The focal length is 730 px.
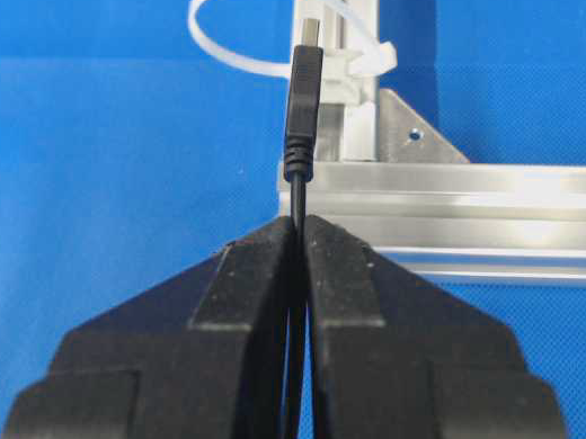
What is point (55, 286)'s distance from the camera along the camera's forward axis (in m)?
0.246

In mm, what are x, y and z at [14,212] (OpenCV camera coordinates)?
(-98, -3, 259)

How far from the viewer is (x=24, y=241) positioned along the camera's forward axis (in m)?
0.254

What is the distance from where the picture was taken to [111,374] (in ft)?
0.235

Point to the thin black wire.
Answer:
(304, 110)

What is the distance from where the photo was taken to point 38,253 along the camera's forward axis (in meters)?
0.252

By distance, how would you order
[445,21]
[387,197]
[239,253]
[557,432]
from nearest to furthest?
[557,432] < [239,253] < [387,197] < [445,21]

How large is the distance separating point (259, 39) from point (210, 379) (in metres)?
0.229

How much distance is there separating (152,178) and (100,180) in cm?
1.9

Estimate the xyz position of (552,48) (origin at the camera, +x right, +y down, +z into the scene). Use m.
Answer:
(0.098, -0.064, 0.273)

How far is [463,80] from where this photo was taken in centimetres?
27.0

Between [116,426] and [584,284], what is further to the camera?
[584,284]

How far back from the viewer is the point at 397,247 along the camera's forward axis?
0.214 m

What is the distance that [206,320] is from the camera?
0.084 meters

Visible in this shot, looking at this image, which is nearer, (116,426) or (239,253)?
(116,426)

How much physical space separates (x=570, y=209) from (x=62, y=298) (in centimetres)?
16.5

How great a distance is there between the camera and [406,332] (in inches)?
3.14

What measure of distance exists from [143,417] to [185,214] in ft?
0.625
